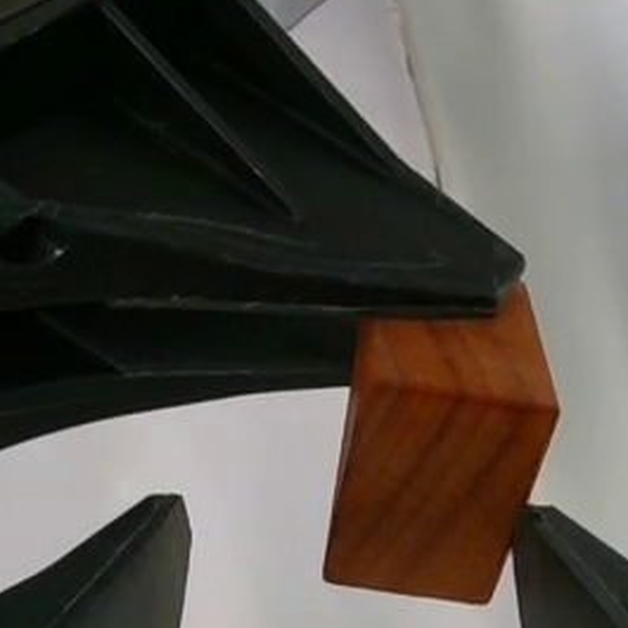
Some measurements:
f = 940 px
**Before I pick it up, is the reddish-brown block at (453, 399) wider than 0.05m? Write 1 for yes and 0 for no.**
0

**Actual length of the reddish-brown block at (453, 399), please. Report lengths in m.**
0.045m

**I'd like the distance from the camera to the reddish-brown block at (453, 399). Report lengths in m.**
0.134m

